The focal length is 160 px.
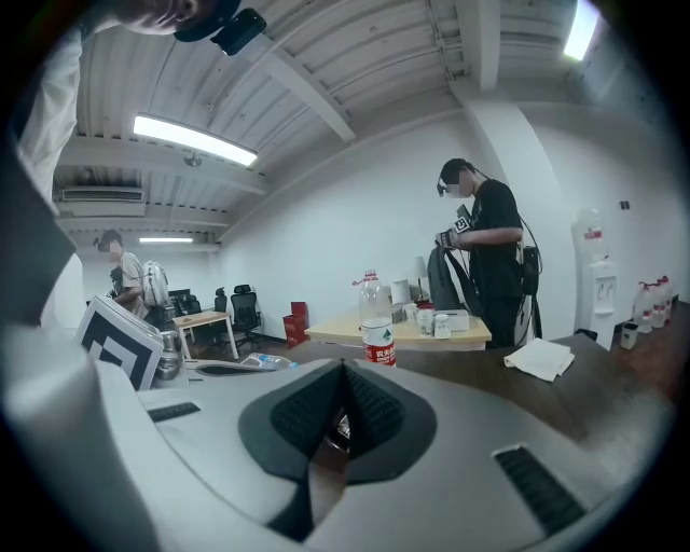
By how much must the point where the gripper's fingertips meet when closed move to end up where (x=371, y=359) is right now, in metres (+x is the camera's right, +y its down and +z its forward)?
(0.083, 0.185, 0.313)

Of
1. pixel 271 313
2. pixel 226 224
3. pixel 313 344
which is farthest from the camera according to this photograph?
pixel 226 224

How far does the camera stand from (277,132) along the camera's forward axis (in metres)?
1.521

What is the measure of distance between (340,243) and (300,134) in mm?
1507

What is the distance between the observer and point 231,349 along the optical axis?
2.451 metres

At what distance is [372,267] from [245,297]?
2.529 metres

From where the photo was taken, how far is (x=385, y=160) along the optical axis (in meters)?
1.542

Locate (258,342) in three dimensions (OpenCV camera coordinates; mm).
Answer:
(-1630, 1300, 2760)

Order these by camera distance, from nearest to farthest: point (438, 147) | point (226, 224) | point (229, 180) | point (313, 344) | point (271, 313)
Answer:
1. point (313, 344)
2. point (438, 147)
3. point (229, 180)
4. point (271, 313)
5. point (226, 224)

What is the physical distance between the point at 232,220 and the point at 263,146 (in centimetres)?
199.7

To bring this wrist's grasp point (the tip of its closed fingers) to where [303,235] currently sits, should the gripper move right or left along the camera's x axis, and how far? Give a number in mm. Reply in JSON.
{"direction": "left", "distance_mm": 548}

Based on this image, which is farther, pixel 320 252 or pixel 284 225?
pixel 284 225

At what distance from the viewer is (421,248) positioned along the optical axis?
1481mm

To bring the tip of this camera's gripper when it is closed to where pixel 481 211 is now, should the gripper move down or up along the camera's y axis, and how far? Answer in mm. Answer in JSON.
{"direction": "up", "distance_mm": 375}

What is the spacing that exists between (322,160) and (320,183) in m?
0.305

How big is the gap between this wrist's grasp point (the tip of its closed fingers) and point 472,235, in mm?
855

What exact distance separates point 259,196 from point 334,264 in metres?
1.923

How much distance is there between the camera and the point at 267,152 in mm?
1819

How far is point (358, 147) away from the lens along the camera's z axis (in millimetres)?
1625

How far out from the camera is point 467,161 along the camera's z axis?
115.3 centimetres

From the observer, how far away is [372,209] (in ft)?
5.503

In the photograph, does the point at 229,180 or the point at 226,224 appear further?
the point at 226,224

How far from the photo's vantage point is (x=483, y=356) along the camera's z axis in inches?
14.97

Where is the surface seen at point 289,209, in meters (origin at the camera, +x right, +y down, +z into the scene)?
(-0.809, -0.957, 2.261)

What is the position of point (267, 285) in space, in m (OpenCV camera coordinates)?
(-1.311, 0.192, 2.656)

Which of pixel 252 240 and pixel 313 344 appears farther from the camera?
pixel 252 240

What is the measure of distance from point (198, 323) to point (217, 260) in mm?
2768
